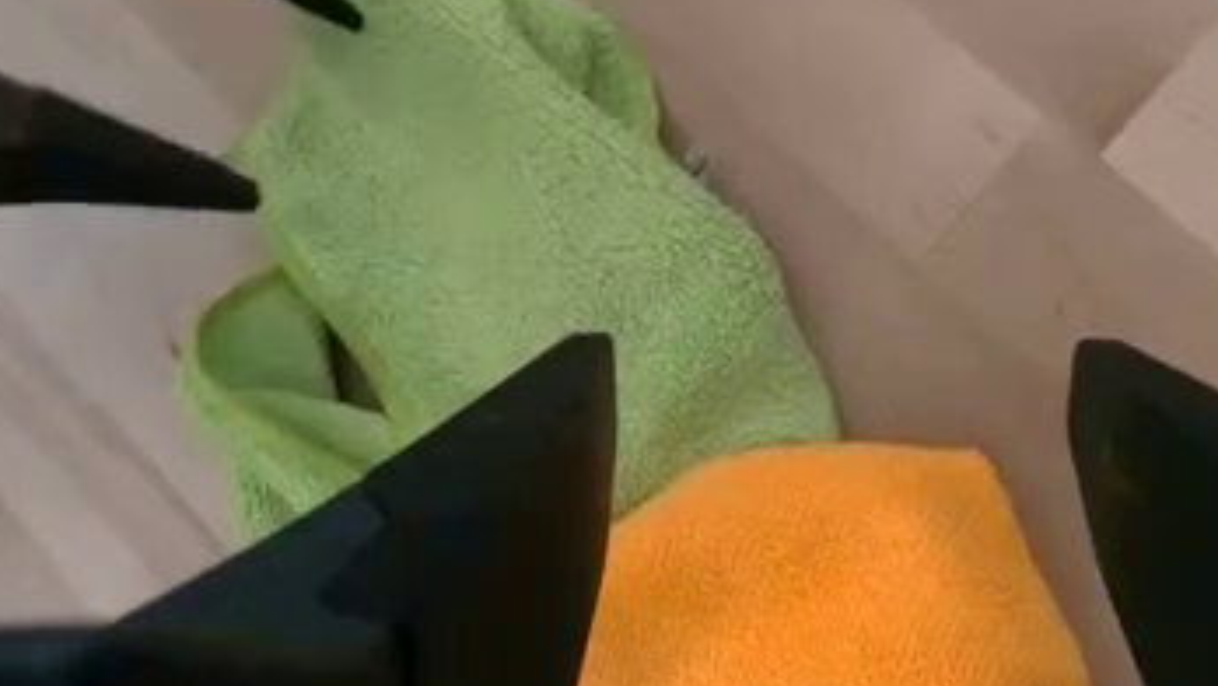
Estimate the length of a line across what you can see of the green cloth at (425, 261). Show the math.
Actual size ≈ 13.5 cm
Endpoints: (184, 364), (670, 157)
Size in the image = sqrt((670 - 184)^2 + (364 - 157)^2) = 528 px
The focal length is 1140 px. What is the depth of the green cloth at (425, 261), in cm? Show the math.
Distance = focal length * actual size / size in the image = 1140 * 13.5 / 528 = 29.1 cm
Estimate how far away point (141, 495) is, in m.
0.332
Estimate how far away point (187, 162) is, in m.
0.266
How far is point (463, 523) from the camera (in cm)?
6.7
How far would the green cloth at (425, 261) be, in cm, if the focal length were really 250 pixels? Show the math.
Distance = focal length * actual size / size in the image = 250 * 13.5 / 528 = 6.4 cm
